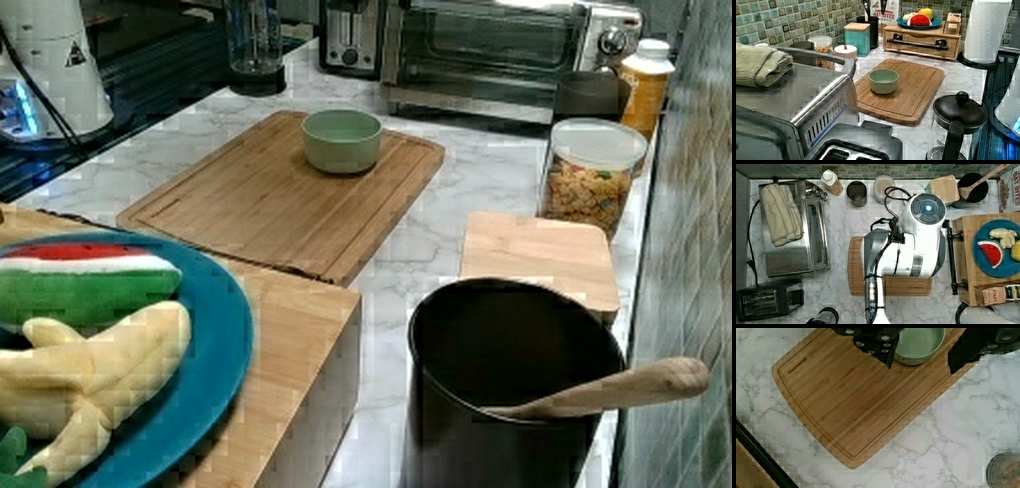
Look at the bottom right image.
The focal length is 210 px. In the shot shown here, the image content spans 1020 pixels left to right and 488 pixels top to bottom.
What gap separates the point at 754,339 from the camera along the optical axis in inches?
19.05

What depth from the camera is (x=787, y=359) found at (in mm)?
462

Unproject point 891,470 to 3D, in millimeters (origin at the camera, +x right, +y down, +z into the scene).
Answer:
(22, 133, 425)

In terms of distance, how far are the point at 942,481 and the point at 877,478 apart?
0.430 ft

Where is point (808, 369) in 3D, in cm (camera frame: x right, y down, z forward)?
(-15.8, -8.1, 45.2)

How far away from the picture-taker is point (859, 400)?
435 millimetres

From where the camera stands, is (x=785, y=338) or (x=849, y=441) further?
(x=785, y=338)

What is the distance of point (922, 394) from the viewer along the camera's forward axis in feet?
1.417

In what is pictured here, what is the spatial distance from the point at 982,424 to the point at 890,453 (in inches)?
7.88

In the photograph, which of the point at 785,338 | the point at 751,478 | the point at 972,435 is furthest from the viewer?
the point at 785,338

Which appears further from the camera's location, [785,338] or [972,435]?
[785,338]

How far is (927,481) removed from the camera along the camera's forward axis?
41.9 cm

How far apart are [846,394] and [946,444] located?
0.234m

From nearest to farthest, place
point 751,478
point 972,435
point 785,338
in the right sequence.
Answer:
1. point 751,478
2. point 972,435
3. point 785,338

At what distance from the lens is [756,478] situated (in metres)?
0.381

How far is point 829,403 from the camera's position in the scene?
0.437m

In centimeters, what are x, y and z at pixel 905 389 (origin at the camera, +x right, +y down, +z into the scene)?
(5.2, -3.6, 43.5)

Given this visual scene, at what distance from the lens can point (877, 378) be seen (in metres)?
0.441

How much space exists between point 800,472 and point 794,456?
3.5cm

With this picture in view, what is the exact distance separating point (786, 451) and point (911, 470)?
0.266 meters

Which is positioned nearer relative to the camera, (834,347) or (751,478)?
(751,478)

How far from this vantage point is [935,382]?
435 millimetres
